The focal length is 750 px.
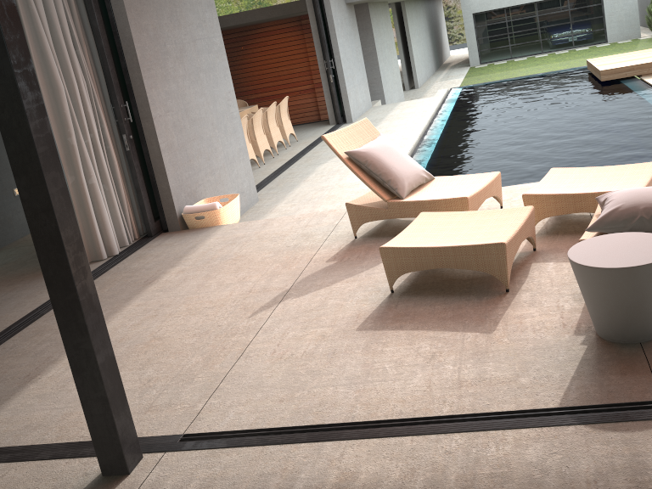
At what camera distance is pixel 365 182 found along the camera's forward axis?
18.3 ft

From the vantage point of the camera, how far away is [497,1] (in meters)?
29.5

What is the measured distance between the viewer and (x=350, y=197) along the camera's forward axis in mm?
8564

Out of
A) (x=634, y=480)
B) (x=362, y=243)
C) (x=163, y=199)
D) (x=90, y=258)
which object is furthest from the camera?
(x=163, y=199)

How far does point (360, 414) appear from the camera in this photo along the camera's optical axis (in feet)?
10.6

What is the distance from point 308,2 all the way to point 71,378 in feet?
37.8

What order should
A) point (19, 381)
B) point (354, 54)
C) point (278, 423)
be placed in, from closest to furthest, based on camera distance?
point (278, 423) < point (19, 381) < point (354, 54)

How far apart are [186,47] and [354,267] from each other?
387cm

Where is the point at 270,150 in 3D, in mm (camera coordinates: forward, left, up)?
(12207, 902, 1532)

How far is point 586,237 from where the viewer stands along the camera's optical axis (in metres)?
3.89

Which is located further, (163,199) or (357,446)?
(163,199)

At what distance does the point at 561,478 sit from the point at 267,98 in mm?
18106

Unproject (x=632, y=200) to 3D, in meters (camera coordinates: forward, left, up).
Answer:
(3.83, -1.60, 0.23)

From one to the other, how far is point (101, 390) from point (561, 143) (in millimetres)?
7460

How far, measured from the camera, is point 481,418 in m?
2.96

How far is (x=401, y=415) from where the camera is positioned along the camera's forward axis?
315 cm

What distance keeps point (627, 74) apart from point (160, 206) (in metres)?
9.78

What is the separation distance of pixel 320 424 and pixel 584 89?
11.6 meters

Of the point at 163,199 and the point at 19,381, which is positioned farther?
the point at 163,199

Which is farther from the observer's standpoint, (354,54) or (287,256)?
(354,54)

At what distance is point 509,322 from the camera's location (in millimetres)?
3788

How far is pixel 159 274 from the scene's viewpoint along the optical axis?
5.93m

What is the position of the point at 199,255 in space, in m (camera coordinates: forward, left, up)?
(6.25, 1.03, -0.08)
